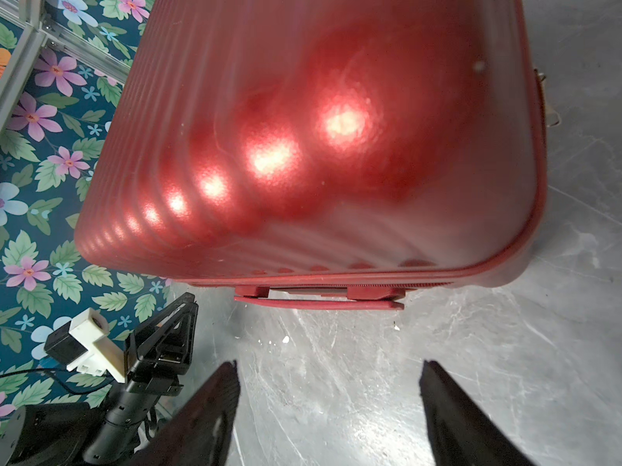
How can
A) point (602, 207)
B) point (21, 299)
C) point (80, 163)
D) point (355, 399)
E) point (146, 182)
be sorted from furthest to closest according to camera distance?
point (80, 163) → point (21, 299) → point (355, 399) → point (602, 207) → point (146, 182)

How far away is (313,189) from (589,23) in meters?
0.341

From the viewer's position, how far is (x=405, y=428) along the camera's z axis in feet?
0.840

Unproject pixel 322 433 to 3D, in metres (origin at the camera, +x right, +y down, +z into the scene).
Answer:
(0.015, 0.224, 0.318)

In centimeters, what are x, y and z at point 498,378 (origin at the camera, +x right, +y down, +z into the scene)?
(15.8, 11.5, 21.3)

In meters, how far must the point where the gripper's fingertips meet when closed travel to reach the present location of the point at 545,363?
0.210

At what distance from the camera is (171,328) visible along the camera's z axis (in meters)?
0.369

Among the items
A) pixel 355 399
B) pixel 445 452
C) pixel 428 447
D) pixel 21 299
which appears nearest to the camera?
pixel 445 452

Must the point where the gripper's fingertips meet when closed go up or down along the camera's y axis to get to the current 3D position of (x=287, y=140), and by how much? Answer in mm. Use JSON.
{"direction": "up", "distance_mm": 71}

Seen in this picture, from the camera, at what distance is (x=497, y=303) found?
8.86 inches

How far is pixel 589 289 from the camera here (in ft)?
0.613

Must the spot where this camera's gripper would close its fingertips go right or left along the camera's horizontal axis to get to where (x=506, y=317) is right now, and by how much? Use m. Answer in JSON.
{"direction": "right", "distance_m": 0.165}

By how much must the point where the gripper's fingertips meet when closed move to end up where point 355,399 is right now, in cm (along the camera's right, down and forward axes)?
(4.7, 12.8, 20.3)

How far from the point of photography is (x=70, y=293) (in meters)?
0.671

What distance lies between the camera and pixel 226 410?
0.087 metres

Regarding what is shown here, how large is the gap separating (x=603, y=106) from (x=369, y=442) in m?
0.366

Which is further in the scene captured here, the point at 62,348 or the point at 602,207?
the point at 62,348

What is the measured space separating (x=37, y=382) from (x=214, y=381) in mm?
844

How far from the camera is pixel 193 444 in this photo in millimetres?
68

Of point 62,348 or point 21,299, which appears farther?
point 21,299

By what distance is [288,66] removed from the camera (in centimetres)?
6.9

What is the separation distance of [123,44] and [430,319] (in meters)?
0.875

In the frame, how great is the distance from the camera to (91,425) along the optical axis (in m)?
0.340

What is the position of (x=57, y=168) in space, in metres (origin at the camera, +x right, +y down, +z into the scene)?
(-0.603, -0.146, 0.656)

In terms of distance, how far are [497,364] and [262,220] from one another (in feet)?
0.794

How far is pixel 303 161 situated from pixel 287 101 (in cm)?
1.5

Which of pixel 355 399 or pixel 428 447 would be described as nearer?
pixel 428 447
